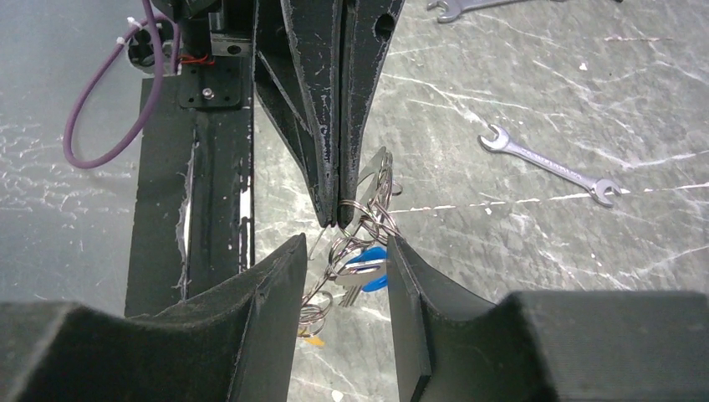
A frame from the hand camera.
Operator: The point at column 686, row 163 vs the point at column 206, row 251, which is nearer the lens?
Robot: the point at column 206, row 251
Operator: How much deeper does the point at column 482, row 194 sit in the image than the point at column 279, row 75?
Robot: 0.254 m
Operator: Find how much deeper the point at column 471, row 222 is than the point at column 353, row 172 in this image.
Robot: 0.251 m
Operator: Checking: how far is the point at column 23, row 209 from my camera right now?
Robot: 0.368 m
